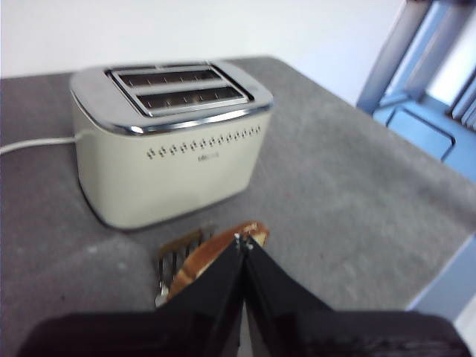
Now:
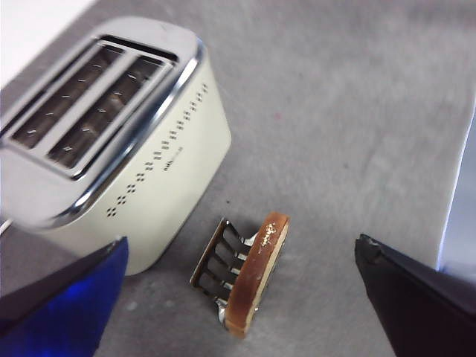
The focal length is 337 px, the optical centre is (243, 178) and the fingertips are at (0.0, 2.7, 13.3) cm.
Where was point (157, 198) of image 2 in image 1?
[179, 175]
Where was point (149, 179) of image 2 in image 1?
[186, 155]
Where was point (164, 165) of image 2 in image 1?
[201, 155]
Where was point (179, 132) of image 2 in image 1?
[225, 142]
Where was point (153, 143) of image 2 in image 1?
[206, 133]
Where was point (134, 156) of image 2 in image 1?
[191, 130]
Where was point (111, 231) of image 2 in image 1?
[139, 168]
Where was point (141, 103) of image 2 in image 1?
[215, 106]
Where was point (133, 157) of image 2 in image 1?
[190, 131]
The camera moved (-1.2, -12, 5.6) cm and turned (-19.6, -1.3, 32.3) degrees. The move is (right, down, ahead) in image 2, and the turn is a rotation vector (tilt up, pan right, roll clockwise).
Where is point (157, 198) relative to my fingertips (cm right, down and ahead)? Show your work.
Match in image 1: (179, 175)
Lens distortion: small
Corrected for the turn = (179, 175) rotated by (19.6, 1.3, -32.3) degrees = (160, 97)
Disparity in y = 97 - 198 = -101 px
Pixels from centre = 97 - 178 = -81 px
Depth = (focal length · move down - pixels from centre · move ahead) / disparity = (337 · (-12) - (-81) · 5.6) / (-101) = (-4044 - (-453.6)) / (-101) = -3590.4 / (-101) = 35.5 cm
Right of the camera = (x - centre x) · depth / focal length = (157 - 243) · 35.5 / 337 = -9.1 cm
Down from the camera = (y - centre y) · depth / focal length = (198 - 178) · 35.5 / 337 = 2.1 cm
Offset = (right, down, depth) - fingertips = (-9.1, 2.1, 35.5) - (0.0, 2.7, 13.3) = (-9.1, -0.6, 22.2) cm
Between the fingers? no
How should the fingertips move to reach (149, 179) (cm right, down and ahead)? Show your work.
Match in image 1: (186, 155)
Lens distortion: small
Corrected for the turn = (186, 155) rotated by (19.6, 1.3, -32.3) degrees = (153, 74)
Disparity in y = 74 - 179 = -105 px
Pixels from centre = 74 - 178 = -104 px
Depth = (focal length · move down - pixels from centre · move ahead) / disparity = (337 · (-12) - (-104) · 5.6) / (-105) = (-4044 - (-582.4)) / (-105) = -3461.6 / (-105) = 33.0 cm
Right of the camera = (x - centre x) · depth / focal length = (149 - 243) · 33.0 / 337 = -9.2 cm
Down from the camera = (y - centre y) · depth / focal length = (179 - 178) · 33.0 / 337 = 0.1 cm
Offset = (right, down, depth) - fingertips = (-9.2, 0.1, 33.0) - (0.0, 2.7, 13.3) = (-9.2, -2.6, 19.7) cm
Between the fingers? no
